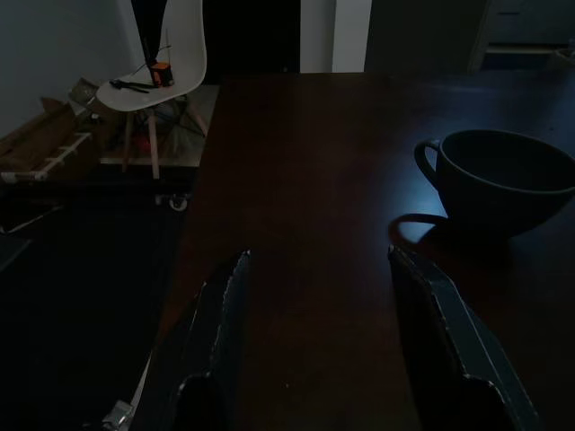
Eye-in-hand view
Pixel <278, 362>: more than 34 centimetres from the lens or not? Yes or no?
no

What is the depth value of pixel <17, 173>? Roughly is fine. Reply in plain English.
Roughly 132 centimetres from the viewpoint.

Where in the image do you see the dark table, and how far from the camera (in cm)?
<296, 162>, 36 centimetres

